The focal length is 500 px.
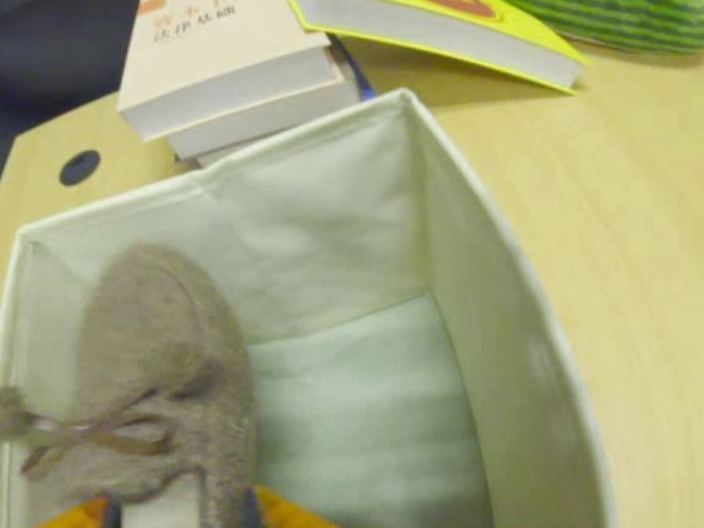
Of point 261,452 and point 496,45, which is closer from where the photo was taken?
point 261,452

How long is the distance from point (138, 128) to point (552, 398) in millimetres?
334

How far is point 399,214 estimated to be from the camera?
23.7 centimetres

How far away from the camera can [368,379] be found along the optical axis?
281mm

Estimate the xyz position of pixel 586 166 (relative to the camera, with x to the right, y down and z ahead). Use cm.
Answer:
(20.2, -9.1, 36.6)

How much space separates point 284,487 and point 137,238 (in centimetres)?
17.2

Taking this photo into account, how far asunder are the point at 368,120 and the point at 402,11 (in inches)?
7.74

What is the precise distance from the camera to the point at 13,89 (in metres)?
0.551

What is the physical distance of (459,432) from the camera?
0.840 feet

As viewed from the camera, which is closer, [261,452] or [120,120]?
[261,452]

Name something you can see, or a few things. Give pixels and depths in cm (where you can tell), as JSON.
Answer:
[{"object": "open storage box", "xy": [516, 353], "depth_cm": 16.8}, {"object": "fuzzy shoe", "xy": [164, 415]}]

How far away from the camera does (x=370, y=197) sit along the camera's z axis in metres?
0.223

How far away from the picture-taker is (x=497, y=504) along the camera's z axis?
21.5cm

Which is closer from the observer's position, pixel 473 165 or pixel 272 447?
pixel 272 447

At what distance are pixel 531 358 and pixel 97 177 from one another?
1.480 ft

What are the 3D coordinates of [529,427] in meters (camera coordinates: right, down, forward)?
(0.069, 0.063, 0.162)

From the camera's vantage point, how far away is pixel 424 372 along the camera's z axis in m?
0.279

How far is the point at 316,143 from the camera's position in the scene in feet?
0.627
